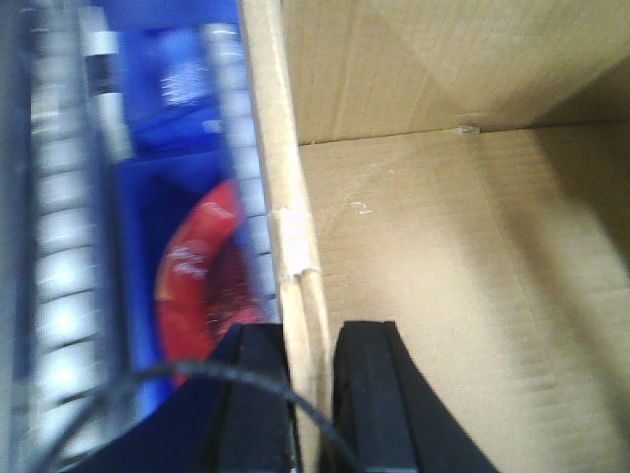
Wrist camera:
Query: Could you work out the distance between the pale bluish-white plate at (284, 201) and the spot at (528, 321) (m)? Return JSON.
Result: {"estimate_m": null}
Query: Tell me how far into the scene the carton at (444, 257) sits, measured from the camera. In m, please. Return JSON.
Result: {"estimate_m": 0.327}
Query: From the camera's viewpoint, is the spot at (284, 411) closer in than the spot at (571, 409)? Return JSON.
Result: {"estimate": true}
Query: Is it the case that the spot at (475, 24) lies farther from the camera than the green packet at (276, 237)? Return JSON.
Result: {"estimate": null}
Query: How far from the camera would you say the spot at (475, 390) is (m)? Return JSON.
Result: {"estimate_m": 0.293}
